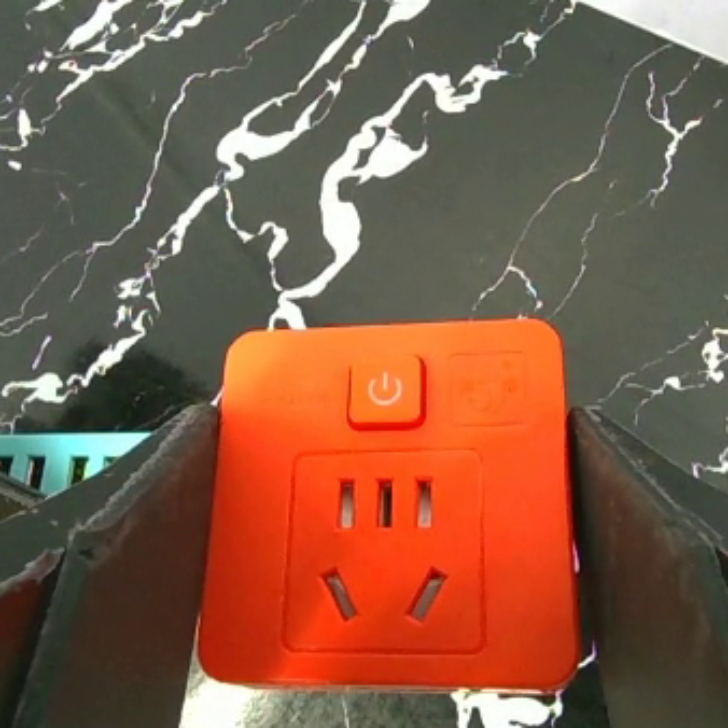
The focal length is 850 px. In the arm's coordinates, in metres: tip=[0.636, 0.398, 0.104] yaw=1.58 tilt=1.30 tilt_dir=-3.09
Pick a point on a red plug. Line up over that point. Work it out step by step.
Red plug: pixel (388, 526)
Going straight down, the gripper lands at: (390, 429)
Offset right in the image ≈ 0.002 m
Offset up in the image ≈ -0.019 m
Image right, in the arm's axes = (cos(yaw), sin(yaw)) = (cos(1.58), sin(1.58)) = (-0.009, 1.000)
Image up, in the arm's axes = (-sin(yaw), cos(yaw)) = (-1.000, -0.009)
Move = offset right × image right + offset up × image up = 0.002 × (-0.009, 1.000) + (-0.019) × (-1.000, -0.009) = (0.019, 0.002) m
New position = tip + move = (0.636, 0.398) + (0.019, 0.002) = (0.655, 0.400) m
Distance to move = √(0.019² + 0.002²) = 0.019 m
Lined up before the move (within 0.02 m)? 0.019 < 0.02, so yes
